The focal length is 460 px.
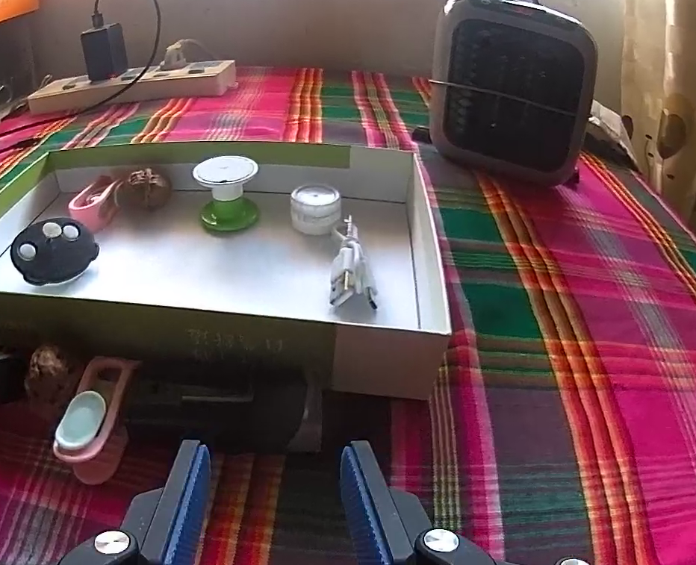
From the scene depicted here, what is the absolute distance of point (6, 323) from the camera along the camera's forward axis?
0.501 feet

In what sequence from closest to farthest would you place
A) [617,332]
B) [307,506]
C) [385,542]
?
[385,542]
[307,506]
[617,332]

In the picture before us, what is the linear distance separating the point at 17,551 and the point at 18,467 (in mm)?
34

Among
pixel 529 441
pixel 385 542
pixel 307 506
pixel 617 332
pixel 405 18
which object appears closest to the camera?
pixel 385 542

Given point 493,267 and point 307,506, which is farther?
point 493,267

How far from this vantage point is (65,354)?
0.139 metres

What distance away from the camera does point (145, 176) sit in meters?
0.243

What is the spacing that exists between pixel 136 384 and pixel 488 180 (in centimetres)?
27.2

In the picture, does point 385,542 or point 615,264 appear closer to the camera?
point 385,542

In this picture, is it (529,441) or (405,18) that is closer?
(529,441)

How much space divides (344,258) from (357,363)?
0.064m

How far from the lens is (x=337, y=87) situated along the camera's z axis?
491 mm

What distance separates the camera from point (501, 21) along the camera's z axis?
0.262 m

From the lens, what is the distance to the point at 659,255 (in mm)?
280

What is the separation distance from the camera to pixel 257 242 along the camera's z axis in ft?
0.772

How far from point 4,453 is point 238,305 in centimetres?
11.8

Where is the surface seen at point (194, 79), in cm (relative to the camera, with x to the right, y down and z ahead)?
(-15.3, -22.1, 43.6)

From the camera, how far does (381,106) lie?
0.445 meters

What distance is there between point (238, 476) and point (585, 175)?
38.1 cm

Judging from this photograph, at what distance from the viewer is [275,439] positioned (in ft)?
0.445

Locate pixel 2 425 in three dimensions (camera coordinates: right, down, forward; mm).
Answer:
(-135, 54, 137)

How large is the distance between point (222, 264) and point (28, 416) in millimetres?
117

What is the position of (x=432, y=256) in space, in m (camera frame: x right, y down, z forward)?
(0.035, -0.011, 0.187)
